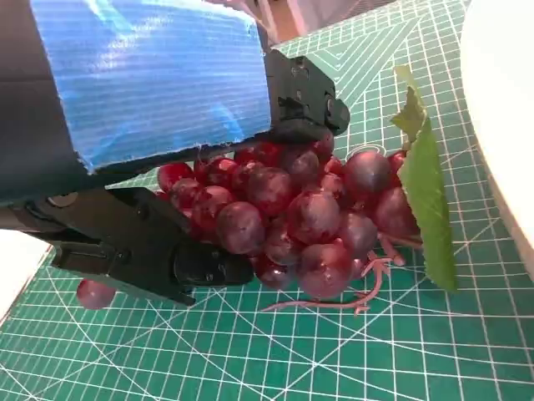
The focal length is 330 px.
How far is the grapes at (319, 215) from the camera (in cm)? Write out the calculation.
Real size: about 1.7 cm
Opposite edges: (287, 220), (340, 213)
Apparent size = sqrt((340 - 287)^2 + (220 - 213)^2) = 53 px
Depth = focal length * real size / apparent size = 330 * 1.7 / 53 = 10.6 cm
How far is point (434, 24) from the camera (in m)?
0.231
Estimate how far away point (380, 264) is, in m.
0.133
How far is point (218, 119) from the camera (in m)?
0.066
